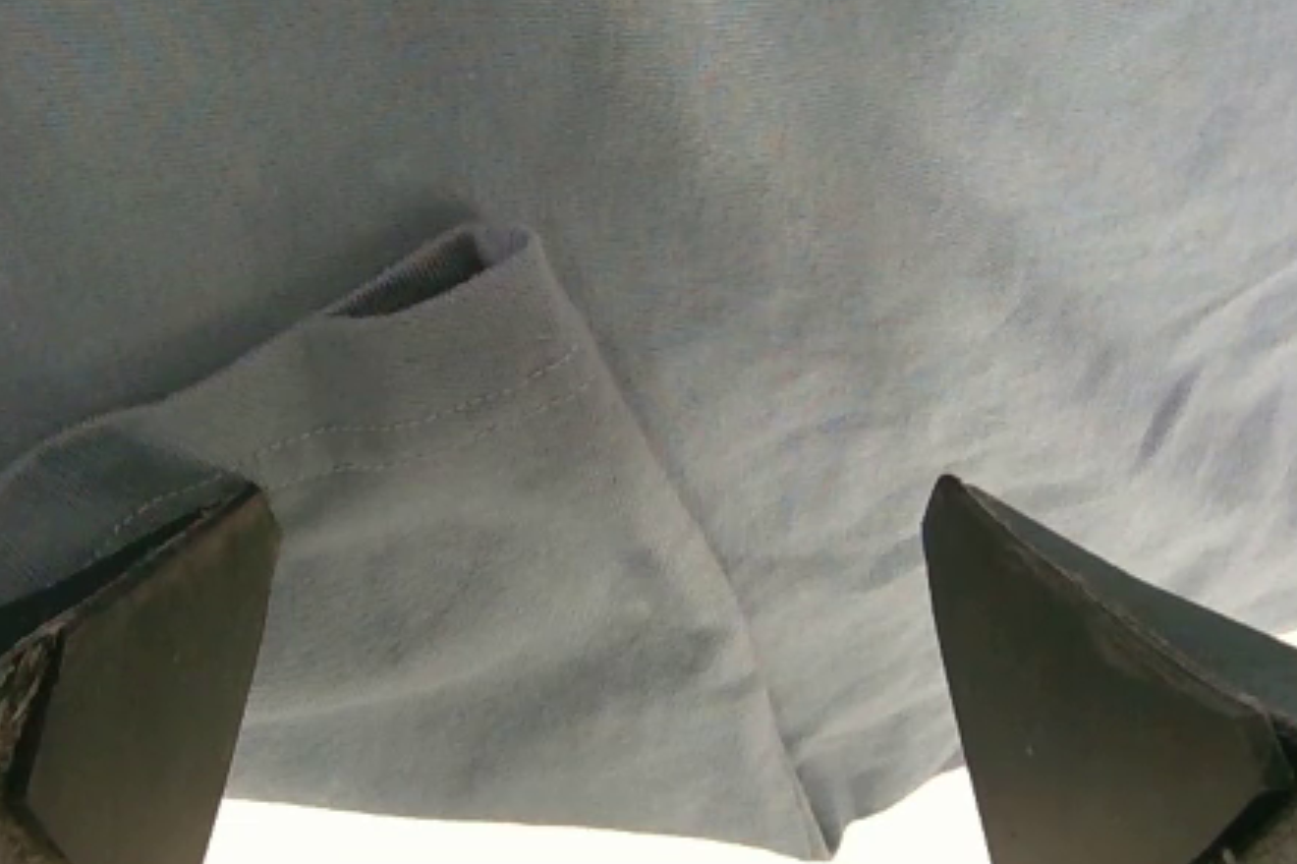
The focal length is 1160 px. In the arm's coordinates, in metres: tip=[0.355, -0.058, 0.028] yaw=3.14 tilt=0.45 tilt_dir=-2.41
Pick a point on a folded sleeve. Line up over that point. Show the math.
Folded sleeve: at (499, 514)
Going straight down, the gripper lands at: (551, 442)
Gap right in the image ≈ -0.008 m
Gap up in the image ≈ -0.011 m
Image right, in the arm's axes = (cos(yaw), sin(yaw)) = (cos(3.14), sin(3.14)) = (-1.000, 0.002)
Image up, in the arm's axes = (-sin(yaw), cos(yaw)) = (-0.002, -1.000)
Move = gap right × image right + gap up × image up = -0.008 × (-1.000, 0.002) + (-0.011) × (-0.002, -1.000) = (0.008, 0.011) m
New position = tip + move = (0.355, -0.058) + (0.008, 0.011) = (0.363, -0.047) m
Length of the move = √(0.008² + 0.011²) = 0.014 m
Lined up already (within 0.02 m)? 0.014 < 0.02, so yes
